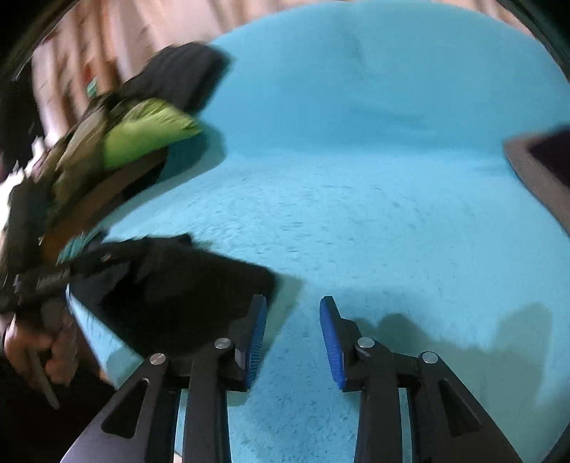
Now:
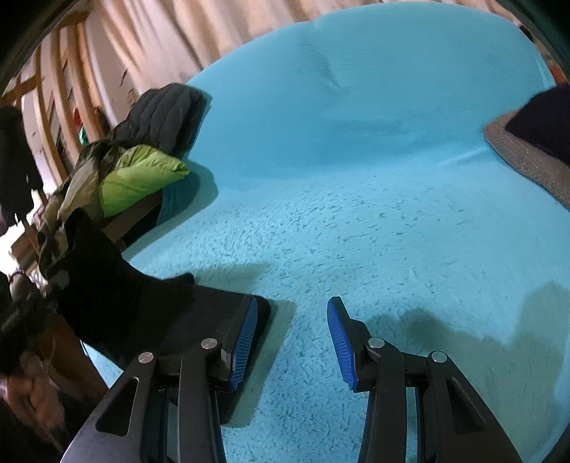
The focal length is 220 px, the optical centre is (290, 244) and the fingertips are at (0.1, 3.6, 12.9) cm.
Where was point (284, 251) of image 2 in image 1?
[293, 224]
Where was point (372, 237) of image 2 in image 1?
[385, 224]
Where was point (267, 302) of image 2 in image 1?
[273, 275]
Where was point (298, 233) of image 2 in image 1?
[309, 207]
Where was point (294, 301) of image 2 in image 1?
[302, 277]
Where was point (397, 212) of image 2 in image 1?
[411, 204]
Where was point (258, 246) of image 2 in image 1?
[266, 215]
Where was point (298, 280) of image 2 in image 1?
[307, 256]
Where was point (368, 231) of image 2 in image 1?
[382, 217]
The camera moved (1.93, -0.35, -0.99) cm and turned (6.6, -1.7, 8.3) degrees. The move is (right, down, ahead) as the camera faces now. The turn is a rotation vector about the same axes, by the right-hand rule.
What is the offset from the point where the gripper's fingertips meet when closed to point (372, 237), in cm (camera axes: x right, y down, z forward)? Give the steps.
Match in image 1: (385, 224)
Lens distortion: too large to triangulate
Depth ≈ 26.0 cm
Right of the camera ≈ 10.1 cm
Down from the camera ≈ -0.9 cm
From the fingertips = (right, down, depth) − fingertips = (10.1, -0.9, 26.0) − (0.1, 3.6, 12.9) = (10.0, -4.5, 13.1) cm
If I closed now, would that point be between the fingertips? no
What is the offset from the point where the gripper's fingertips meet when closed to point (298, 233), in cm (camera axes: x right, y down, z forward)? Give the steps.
Match in image 1: (309, 207)
Lens distortion: small
With the camera's turn undone = (309, 207) rotated by (-6.6, 1.7, -8.3) degrees = (312, 230)
Disparity in x = 312 − 298 = 14 px
Pixels from centre = 312 − 290 = 22 px
Depth = (focal length × move right − pixels from centre × move ahead) ÷ disparity = (220 × 1.93 − 22 × (-0.99)) ÷ 14 = (424.6 − (-21.78)) ÷ 14 = 446.38 ÷ 14 = 31.9 cm
Right of the camera = (x − centre x) × depth ÷ focal length = (298 − 290) × 31.9 ÷ 220 = 1.2 cm
Down from the camera = (y − centre y) × depth ÷ focal length = (233 − 244) × 31.9 ÷ 220 = -1.6 cm
From the fingertips = (right, down, depth) − fingertips = (1.2, -1.6, 31.9) − (0.1, 3.6, 12.9) = (1.1, -5.2, 19.0) cm
If I closed now, would that point be between the fingertips? no
